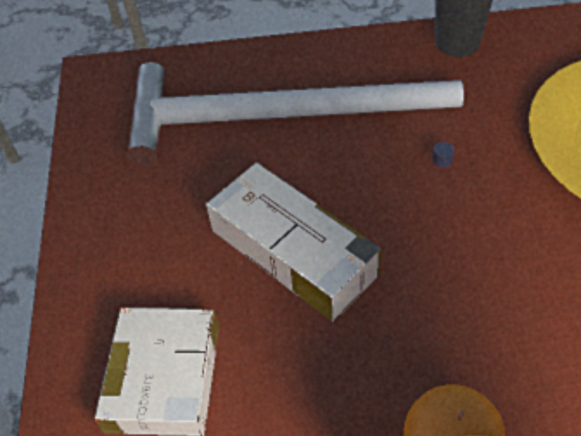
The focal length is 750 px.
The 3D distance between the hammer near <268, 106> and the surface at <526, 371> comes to 33.1 cm.
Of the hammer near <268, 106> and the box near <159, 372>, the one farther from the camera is the hammer.
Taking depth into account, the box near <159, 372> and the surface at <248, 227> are 13.2 cm apart.
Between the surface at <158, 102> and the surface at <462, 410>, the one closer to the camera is the surface at <462, 410>.
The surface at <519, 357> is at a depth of 55.7 cm.
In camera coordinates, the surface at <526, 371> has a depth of 55.0 cm.
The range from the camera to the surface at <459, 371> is 55.4 cm.
